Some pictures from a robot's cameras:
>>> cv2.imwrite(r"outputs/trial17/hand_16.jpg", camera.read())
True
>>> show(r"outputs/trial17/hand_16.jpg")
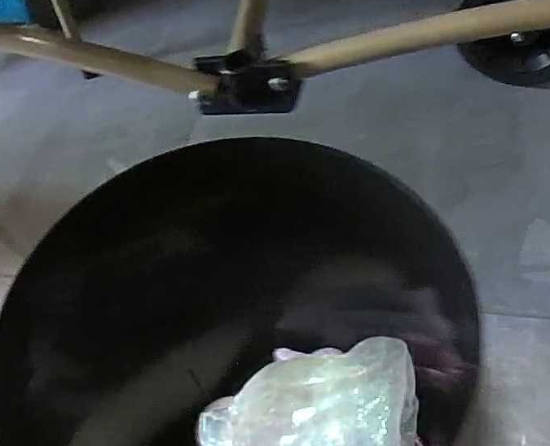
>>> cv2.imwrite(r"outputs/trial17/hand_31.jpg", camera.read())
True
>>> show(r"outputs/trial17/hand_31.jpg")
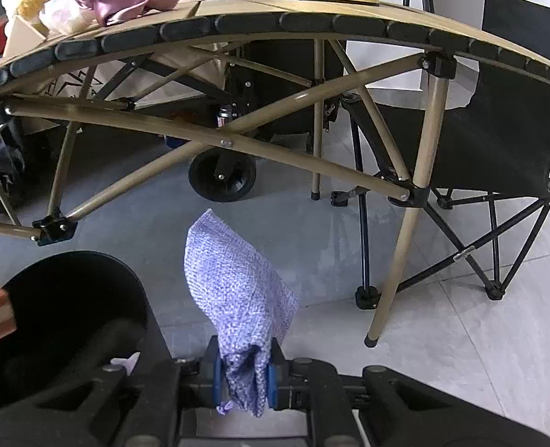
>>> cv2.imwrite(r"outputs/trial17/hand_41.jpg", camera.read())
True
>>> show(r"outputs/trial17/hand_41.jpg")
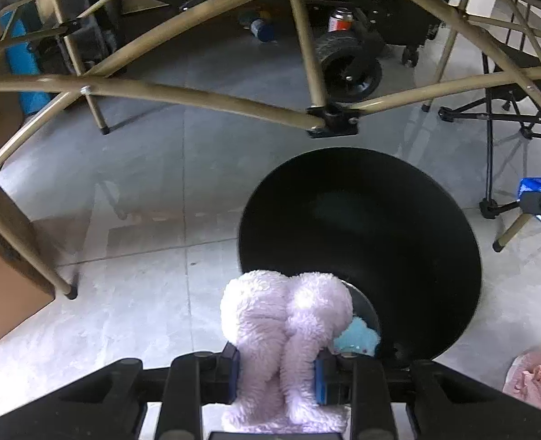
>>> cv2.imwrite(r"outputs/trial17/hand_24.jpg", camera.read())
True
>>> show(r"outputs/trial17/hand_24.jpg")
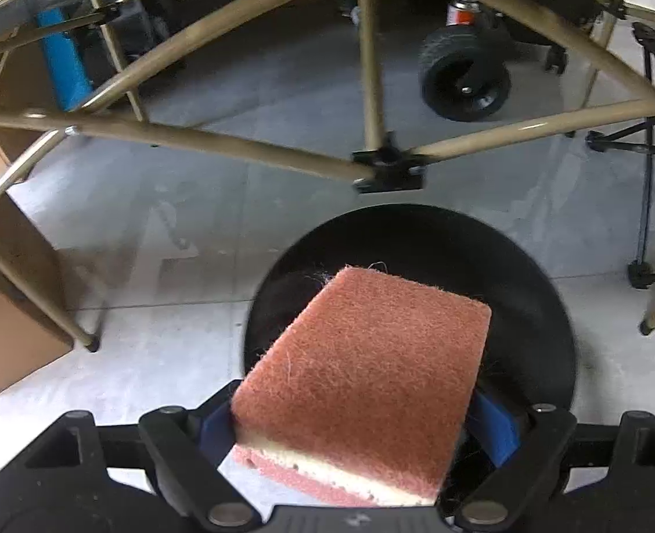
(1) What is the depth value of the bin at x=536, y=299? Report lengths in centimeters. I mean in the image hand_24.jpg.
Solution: 29.1 cm
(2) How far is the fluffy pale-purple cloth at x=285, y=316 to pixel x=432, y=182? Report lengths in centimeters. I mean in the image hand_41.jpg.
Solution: 25.4 cm
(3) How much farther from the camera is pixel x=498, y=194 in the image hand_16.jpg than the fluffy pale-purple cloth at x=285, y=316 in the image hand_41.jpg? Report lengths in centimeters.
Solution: 50.0 cm
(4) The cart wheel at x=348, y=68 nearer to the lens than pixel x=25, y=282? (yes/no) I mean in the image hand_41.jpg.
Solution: no
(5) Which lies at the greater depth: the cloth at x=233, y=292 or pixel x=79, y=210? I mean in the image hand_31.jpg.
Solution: pixel x=79, y=210
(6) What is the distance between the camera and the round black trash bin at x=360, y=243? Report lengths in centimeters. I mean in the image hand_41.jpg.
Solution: 44.6 cm
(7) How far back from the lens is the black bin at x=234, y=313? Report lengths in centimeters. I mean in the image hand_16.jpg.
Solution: 40.9 cm
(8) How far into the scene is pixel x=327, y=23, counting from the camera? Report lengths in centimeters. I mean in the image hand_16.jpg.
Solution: 87.5 cm
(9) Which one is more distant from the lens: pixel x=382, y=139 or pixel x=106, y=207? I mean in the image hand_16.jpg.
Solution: pixel x=382, y=139
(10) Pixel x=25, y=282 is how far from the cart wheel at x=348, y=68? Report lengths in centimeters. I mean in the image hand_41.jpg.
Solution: 78.4 cm
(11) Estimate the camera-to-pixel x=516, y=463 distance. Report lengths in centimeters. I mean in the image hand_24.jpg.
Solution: 7.1 cm
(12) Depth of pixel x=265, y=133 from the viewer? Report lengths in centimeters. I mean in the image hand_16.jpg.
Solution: 73.2 cm
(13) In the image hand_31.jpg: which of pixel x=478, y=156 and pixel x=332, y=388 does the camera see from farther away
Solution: pixel x=478, y=156
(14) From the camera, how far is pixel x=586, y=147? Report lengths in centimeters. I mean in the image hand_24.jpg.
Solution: 72.9 cm
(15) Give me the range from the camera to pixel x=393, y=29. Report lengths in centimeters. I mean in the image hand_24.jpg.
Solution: 97.7 cm
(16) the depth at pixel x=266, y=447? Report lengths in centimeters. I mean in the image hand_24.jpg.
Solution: 11.2 cm
